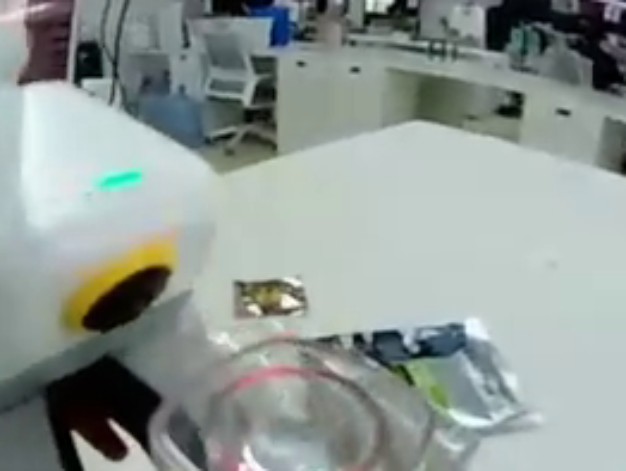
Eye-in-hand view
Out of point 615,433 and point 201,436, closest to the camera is point 201,436.
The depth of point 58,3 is 532 mm.
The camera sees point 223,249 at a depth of 521 mm.
